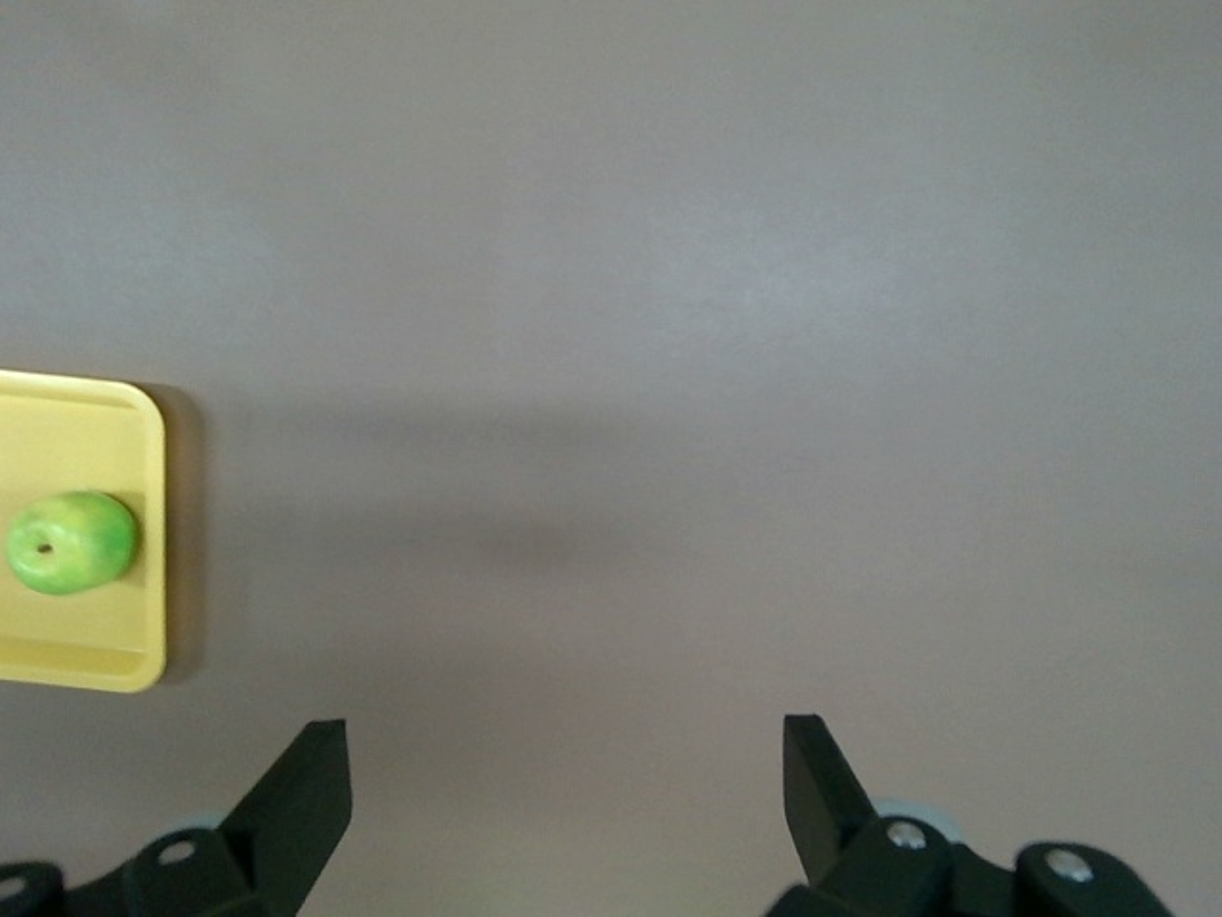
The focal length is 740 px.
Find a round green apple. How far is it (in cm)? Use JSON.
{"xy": [73, 539], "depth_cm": 56.0}
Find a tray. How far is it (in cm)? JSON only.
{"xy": [73, 434], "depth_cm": 61.4}
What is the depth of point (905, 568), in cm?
60.3
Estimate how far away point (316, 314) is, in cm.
59.2
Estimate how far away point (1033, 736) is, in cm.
62.0
